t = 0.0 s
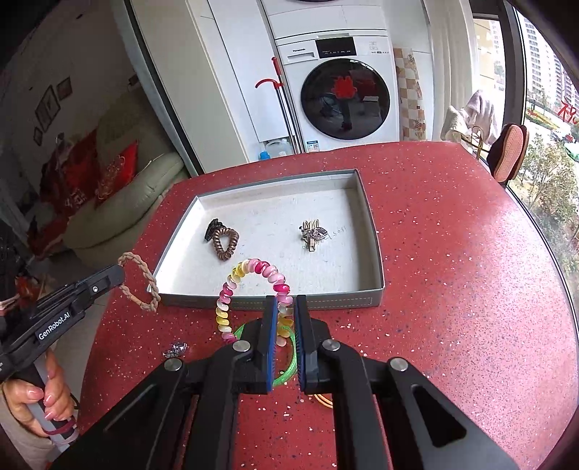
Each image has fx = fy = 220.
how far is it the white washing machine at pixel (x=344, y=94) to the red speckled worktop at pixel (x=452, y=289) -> 115.7 centimetres
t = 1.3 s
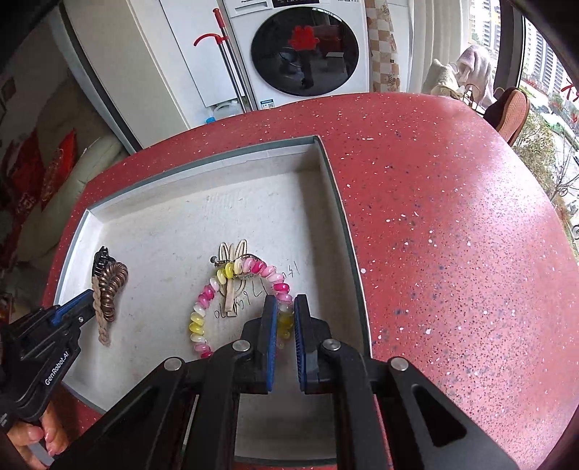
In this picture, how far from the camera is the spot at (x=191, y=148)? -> 26.3 centimetres
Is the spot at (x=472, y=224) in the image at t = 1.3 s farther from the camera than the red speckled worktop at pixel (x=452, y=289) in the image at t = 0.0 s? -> no
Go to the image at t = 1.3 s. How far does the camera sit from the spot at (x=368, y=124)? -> 21.6 centimetres
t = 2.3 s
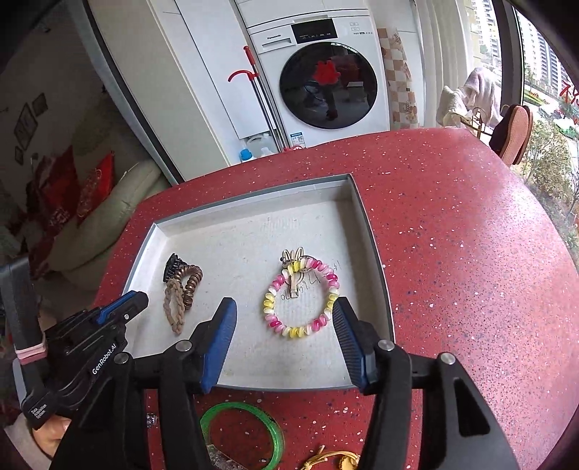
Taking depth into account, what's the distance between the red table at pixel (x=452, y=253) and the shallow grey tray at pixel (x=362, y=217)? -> 10.4 centimetres
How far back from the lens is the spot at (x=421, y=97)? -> 89.0 centimetres
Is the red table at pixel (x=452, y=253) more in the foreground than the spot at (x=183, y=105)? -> yes
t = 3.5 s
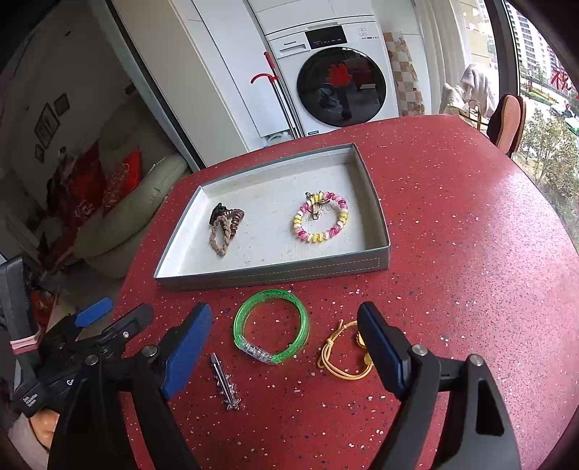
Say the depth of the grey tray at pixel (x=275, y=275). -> 22.3 centimetres
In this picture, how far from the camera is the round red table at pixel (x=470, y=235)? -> 18.3 centimetres
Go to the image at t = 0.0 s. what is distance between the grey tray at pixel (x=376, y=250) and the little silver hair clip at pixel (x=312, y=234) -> 9.3 centimetres
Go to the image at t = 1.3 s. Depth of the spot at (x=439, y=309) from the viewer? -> 11.4 centimetres
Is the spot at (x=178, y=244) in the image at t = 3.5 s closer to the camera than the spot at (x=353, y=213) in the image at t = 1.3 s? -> no
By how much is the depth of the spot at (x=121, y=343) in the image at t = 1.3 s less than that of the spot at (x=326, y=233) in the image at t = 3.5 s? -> 10.7 centimetres
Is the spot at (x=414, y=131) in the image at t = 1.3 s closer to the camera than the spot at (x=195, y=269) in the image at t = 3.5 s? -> yes
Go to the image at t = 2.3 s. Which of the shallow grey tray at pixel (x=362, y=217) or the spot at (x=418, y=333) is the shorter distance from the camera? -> the spot at (x=418, y=333)
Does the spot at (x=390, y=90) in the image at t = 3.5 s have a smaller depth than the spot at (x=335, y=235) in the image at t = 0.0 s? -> no
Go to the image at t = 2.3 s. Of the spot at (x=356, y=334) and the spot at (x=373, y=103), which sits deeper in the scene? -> the spot at (x=373, y=103)
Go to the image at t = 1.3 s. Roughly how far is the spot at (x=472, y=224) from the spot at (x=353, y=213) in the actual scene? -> 10.8 centimetres
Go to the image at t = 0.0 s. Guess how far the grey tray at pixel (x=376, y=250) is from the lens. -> 21.8 centimetres
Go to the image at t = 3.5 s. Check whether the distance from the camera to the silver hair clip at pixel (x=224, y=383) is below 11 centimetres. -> no
